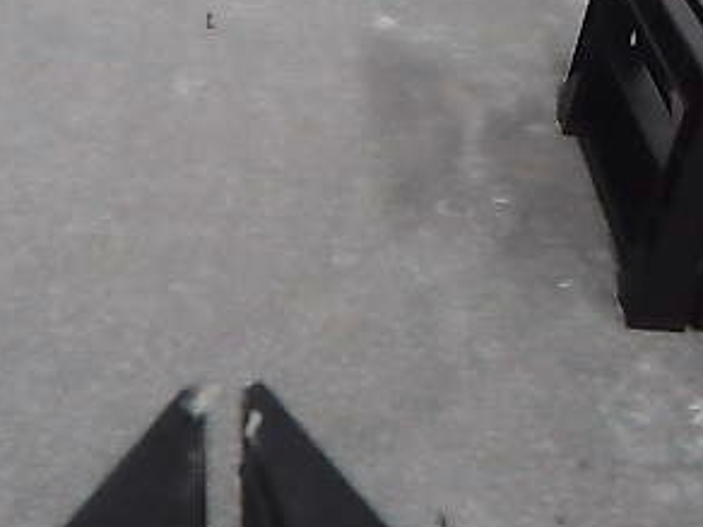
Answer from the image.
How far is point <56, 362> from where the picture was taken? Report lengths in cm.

28.7 cm

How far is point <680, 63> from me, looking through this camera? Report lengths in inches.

12.2 in

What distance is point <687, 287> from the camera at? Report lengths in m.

0.323 m

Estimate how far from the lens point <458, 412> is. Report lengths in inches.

11.6 in

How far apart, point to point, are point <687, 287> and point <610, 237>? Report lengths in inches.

1.8 in

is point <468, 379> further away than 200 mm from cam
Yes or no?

Yes

